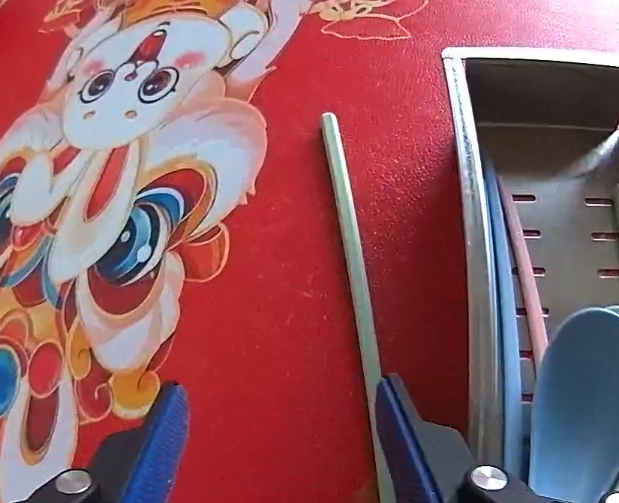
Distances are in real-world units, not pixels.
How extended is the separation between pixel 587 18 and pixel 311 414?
0.259 metres

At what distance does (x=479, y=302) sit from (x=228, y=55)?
0.200 metres

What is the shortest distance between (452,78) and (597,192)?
80mm

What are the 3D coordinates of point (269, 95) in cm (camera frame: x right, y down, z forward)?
(-1.9, -7.9, 22.7)

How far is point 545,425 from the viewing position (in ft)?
0.403

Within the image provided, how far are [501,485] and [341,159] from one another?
14.8 cm

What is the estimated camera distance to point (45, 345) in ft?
0.645

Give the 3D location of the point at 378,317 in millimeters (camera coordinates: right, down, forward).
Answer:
(26, 24, 170)

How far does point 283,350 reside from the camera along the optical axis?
6.77 inches

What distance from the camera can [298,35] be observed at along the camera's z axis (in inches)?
9.53

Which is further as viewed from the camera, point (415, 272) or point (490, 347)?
point (415, 272)

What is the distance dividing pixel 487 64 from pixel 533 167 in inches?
1.90

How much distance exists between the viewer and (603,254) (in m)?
0.158

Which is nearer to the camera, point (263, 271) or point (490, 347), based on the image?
point (490, 347)

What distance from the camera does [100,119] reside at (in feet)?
0.828

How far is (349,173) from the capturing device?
0.197 meters

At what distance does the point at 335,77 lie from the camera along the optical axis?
22.2cm

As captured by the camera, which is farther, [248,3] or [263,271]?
[248,3]

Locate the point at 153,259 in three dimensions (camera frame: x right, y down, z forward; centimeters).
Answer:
(-7.0, 0.3, 20.2)

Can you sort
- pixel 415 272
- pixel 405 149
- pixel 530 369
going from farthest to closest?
1. pixel 405 149
2. pixel 415 272
3. pixel 530 369

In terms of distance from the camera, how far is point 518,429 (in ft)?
0.455

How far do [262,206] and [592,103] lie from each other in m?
0.154

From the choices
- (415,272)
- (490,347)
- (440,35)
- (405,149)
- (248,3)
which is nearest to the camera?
(490,347)
